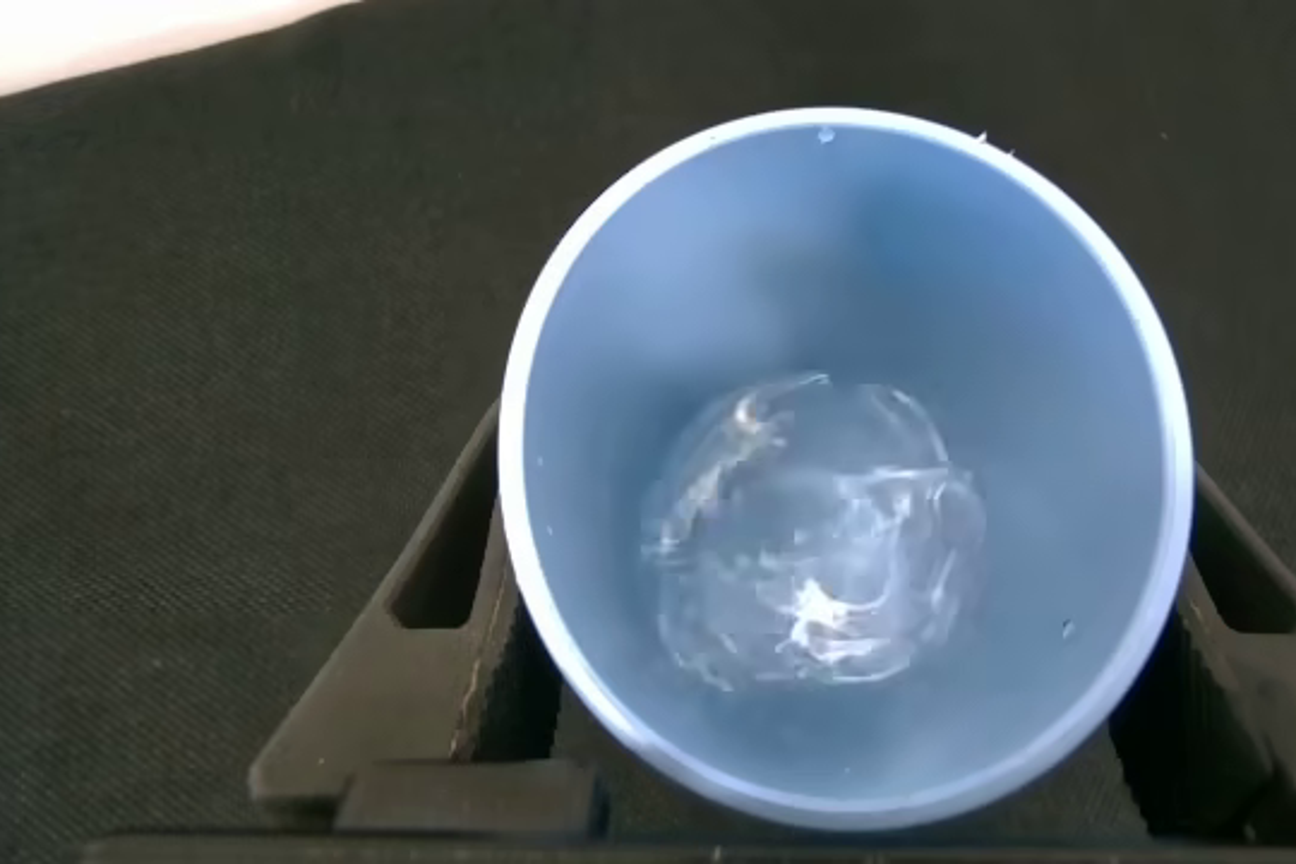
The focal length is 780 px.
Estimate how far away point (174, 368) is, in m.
0.191
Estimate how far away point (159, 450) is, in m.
0.185
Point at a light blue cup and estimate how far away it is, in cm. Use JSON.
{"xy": [834, 241], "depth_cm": 10.0}
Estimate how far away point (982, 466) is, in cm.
11.0
